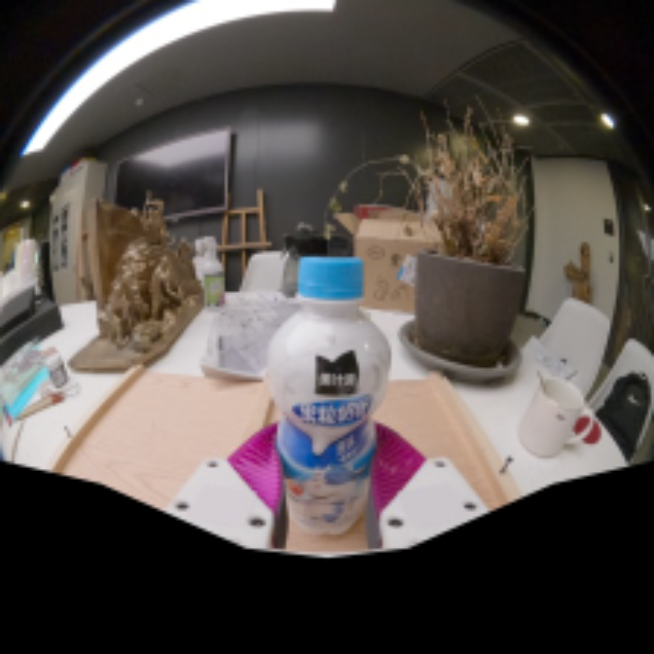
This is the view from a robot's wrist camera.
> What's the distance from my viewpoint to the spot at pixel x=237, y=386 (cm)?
38.0 cm
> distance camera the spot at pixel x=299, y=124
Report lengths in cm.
190.1 cm
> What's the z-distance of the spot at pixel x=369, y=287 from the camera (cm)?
74.9 cm
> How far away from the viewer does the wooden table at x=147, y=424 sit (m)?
0.269 m
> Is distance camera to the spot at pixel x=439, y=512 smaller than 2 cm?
no
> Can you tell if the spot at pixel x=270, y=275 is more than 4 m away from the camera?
no
